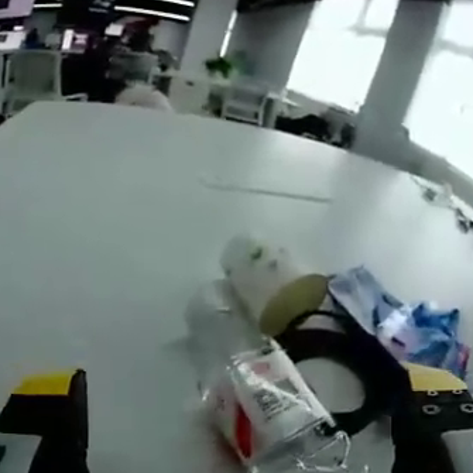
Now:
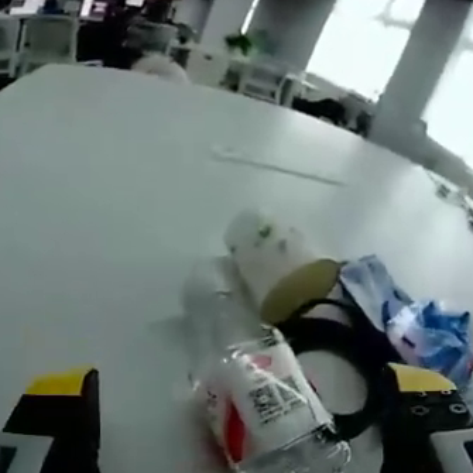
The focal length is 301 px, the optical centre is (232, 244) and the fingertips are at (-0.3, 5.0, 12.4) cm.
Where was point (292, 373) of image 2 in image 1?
[290, 375]
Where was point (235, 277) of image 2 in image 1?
[233, 297]
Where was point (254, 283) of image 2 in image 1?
[251, 300]
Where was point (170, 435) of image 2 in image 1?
[184, 441]
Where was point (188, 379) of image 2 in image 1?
[197, 389]
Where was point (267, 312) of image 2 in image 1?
[265, 326]
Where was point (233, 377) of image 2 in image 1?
[238, 382]
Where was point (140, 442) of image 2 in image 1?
[158, 449]
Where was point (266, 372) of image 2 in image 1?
[265, 375]
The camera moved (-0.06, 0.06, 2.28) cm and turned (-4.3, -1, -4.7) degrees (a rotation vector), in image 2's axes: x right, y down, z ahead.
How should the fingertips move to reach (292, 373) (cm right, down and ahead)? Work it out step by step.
Same point in image 1: (290, 375)
Lens distortion: too large to triangulate
Depth by eye ≈ 13.6 cm
Right of the camera ≈ 3.0 cm
Down from the camera ≈ 6.3 cm
Offset = (right, down, depth) - fingertips = (3.0, 6.3, 13.6) - (-0.3, 5.0, 12.4) = (3.3, 1.3, 1.2) cm
Between the fingers? maybe
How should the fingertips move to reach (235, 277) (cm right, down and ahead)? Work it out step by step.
Same point in image 1: (233, 297)
Lens distortion: small
With the camera's turn undone = (233, 297) rotated by (4.3, 1, 4.7) degrees = (235, 274)
Disparity in y = 274 - 277 = -3 px, too small to triangulate
Depth by eye ≈ 24.3 cm
Right of the camera = (x - centre x) * depth / focal length = (235 - 232) * 24.3 / 301 = 0.2 cm
Down from the camera = (y - centre y) * depth / focal length = (277 - 244) * 24.3 / 301 = 2.7 cm
Offset = (right, down, depth) - fingertips = (0.2, 2.7, 24.3) - (-0.3, 5.0, 12.4) = (0.5, -2.3, 11.9) cm
Between the fingers? no
